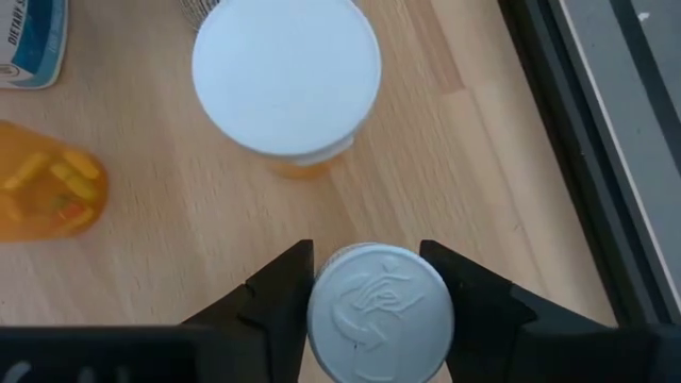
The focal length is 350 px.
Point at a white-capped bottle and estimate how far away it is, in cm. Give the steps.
Location: (379, 312)
Opposite edges: (308, 312), (453, 312)
Apparent size = 453 - 308 = 145 px
Real size ≈ 3.5 cm
Depth = focal length × real size / apparent size = 350 × 3.5 / 145 = 8.4 cm
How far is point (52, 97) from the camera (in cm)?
15.2
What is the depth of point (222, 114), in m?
0.081
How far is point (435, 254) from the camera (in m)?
0.095
